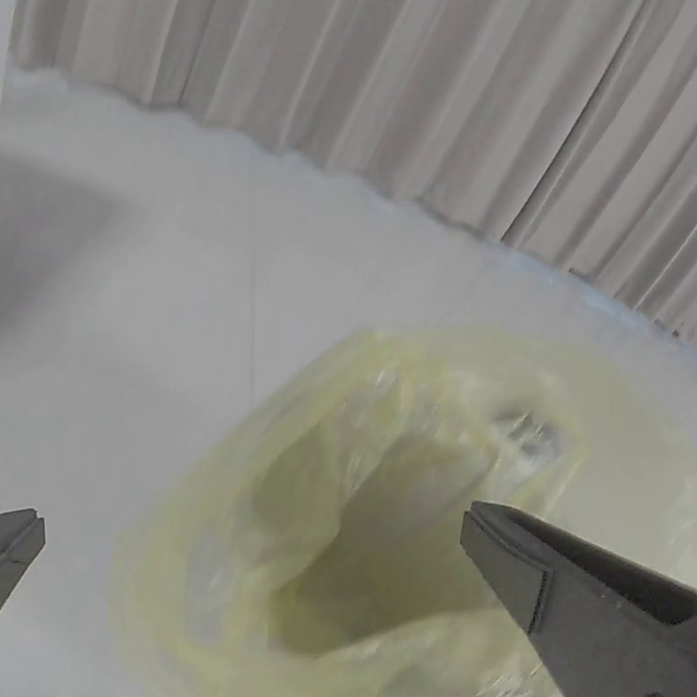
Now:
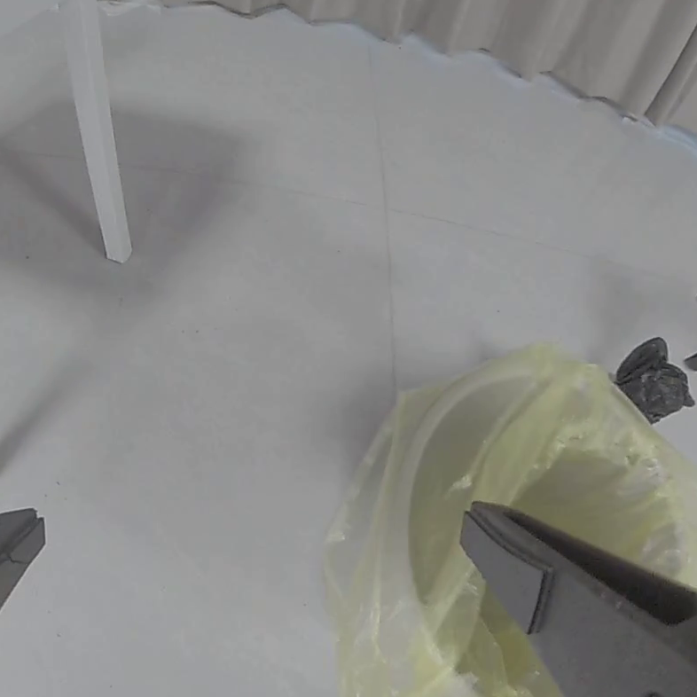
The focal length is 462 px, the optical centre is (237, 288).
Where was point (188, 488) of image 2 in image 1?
hidden
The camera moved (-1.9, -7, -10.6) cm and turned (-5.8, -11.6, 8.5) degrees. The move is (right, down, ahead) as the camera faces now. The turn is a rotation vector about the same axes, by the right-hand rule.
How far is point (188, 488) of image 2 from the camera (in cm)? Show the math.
Same point in image 1: hidden, so can't triangulate
Depth ≈ 45.4 cm
